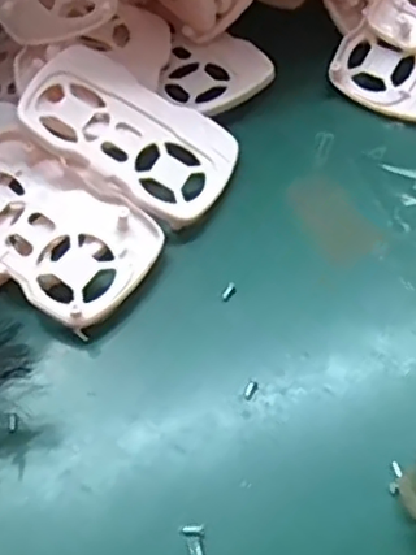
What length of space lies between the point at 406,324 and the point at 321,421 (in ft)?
0.162

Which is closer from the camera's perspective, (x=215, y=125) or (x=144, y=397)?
(x=144, y=397)

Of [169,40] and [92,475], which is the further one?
[169,40]

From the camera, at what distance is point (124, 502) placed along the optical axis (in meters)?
0.249

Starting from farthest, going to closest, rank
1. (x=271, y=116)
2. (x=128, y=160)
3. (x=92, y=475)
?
(x=271, y=116), (x=128, y=160), (x=92, y=475)

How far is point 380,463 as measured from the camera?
25.1 cm

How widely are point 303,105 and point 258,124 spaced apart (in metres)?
0.026

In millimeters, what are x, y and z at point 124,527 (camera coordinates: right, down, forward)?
(-26, 77, 245)

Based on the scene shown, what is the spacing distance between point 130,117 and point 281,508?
16.3 cm

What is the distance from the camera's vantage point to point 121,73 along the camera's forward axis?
321mm

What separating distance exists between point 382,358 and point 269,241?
6.3cm

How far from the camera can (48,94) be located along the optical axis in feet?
1.012

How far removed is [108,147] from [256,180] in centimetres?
6.3

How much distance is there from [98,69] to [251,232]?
9.5 cm

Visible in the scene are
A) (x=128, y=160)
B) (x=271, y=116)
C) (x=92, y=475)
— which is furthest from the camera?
(x=271, y=116)

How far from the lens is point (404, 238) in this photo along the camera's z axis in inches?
11.88

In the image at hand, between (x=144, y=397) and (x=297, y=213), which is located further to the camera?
(x=297, y=213)

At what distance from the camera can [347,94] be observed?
345mm

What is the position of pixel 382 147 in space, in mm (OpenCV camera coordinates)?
(76, -56, 330)

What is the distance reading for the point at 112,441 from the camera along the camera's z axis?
26.0 centimetres

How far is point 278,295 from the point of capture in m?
0.288

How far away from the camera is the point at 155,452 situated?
25.7cm

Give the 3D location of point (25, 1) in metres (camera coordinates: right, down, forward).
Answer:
(-0.077, -0.116, 0.314)
